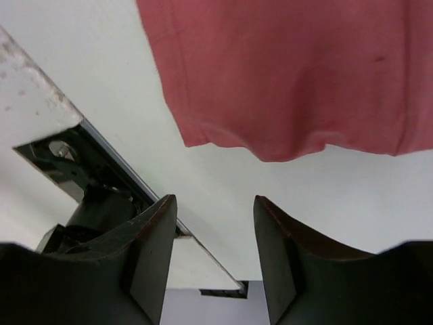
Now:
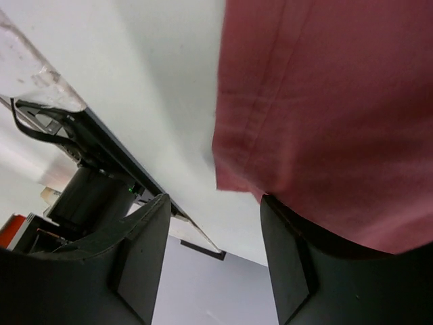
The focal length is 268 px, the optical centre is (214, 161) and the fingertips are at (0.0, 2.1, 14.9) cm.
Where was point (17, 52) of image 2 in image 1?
[36, 82]
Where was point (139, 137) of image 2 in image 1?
[123, 131]
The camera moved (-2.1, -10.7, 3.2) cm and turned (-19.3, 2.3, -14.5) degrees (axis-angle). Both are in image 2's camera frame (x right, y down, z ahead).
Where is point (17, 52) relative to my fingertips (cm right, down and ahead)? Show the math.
Match in image 1: (36, 82)
Lens distortion: small
Without the rotation = (36, 82) rotated by (19.3, -2.3, 14.5) degrees = (23, -95)
Disparity in y = -95 − 52 = -147 px
Pixels from centre = -95 − 161 = -256 px
Depth = (focal length × move down − pixels from centre × move ahead) ÷ disparity = (268 × (-10.7) − (-256) × 3.2) ÷ (-147) = (-2867.6 − (-819.2)) ÷ (-147) = -2048.4 ÷ (-147) = 13.9 cm
Right of the camera ≈ -10.4 cm
Down from the camera ≈ -5.7 cm
From the fingertips = (right, down, depth) − fingertips = (-10.4, -5.7, 13.9) − (0.0, 2.1, 14.9) = (-10.4, -7.8, -1.0) cm
Would the fingertips close on that exact spot? no
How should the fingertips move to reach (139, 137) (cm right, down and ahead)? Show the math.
Match in image 1: (123, 131)
Lens distortion: small
Without the rotation = (123, 131) rotated by (19.3, -2.3, 14.5) degrees = (123, 4)
Disparity in y = 4 − 137 = -133 px
Pixels from centre = 4 − 161 = -157 px
Depth = (focal length × move down − pixels from centre × move ahead) ÷ disparity = (268 × (-10.7) − (-157) × 3.2) ÷ (-133) = (-2867.6 − (-502.4)) ÷ (-133) = -2365.2 ÷ (-133) = 17.8 cm
Right of the camera = (x − centre x) × depth ÷ focal length = (139 − 214) × 17.8 ÷ 268 = -5.0 cm
Down from the camera = (y − centre y) × depth ÷ focal length = (137 − 161) × 17.8 ÷ 268 = -1.6 cm
From the fingertips = (right, down, depth) − fingertips = (-5.0, -1.6, 17.8) − (0.0, 2.1, 14.9) = (-5.0, -3.7, 2.9) cm
Would the fingertips close on that exact spot? no
